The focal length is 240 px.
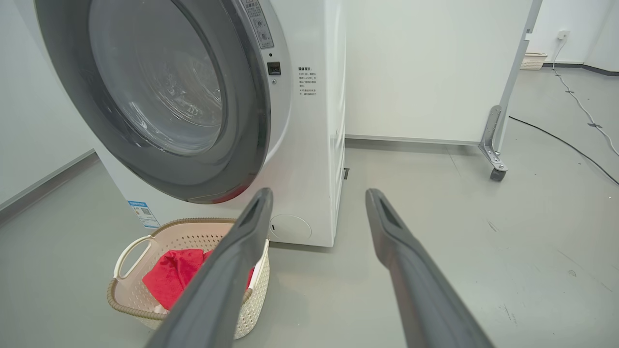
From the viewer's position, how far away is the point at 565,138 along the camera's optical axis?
3.468 feet

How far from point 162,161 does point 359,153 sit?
0.781 m

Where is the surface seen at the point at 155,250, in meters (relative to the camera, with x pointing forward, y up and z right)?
(0.525, -0.176, -0.341)

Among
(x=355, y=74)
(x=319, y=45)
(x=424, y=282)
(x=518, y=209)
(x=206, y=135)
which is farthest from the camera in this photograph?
(x=355, y=74)

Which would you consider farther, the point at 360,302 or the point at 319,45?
the point at 360,302

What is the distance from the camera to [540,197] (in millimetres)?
754

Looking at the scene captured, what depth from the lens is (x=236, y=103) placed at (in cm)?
33.3

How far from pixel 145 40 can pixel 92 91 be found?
157 mm

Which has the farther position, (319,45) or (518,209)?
(518,209)

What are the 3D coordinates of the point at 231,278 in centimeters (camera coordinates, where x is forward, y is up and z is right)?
(6.6, -3.0, -2.1)

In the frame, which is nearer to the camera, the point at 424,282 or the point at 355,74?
the point at 424,282

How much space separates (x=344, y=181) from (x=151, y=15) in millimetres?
711

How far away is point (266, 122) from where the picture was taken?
12.93 inches

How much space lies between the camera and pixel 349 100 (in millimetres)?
960

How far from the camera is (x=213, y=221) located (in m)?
0.556

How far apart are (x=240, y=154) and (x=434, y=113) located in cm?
81.7

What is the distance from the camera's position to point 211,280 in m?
0.062

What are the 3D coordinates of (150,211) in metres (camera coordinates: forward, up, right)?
(0.651, -0.109, -0.437)

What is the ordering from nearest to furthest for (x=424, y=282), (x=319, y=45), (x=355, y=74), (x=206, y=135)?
(x=424, y=282) < (x=319, y=45) < (x=206, y=135) < (x=355, y=74)

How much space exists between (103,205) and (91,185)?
21.8 cm

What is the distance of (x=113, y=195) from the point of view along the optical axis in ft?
2.965

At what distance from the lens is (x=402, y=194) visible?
0.818m

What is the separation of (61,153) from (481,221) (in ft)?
5.256
